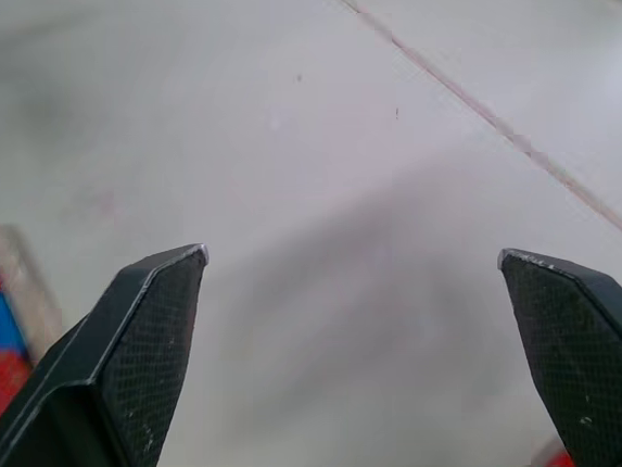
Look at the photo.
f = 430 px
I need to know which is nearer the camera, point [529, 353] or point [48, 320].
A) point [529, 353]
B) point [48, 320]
A
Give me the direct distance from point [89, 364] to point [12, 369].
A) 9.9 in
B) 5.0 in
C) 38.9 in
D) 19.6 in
B
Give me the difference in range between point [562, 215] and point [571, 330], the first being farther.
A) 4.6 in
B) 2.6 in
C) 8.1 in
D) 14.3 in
A
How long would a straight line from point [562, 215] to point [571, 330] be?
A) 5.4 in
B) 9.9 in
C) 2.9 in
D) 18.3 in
A
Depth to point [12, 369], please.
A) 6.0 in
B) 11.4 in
A
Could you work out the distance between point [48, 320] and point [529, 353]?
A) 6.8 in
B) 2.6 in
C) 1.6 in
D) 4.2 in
A
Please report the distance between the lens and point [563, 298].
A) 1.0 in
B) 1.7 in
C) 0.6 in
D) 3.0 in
D
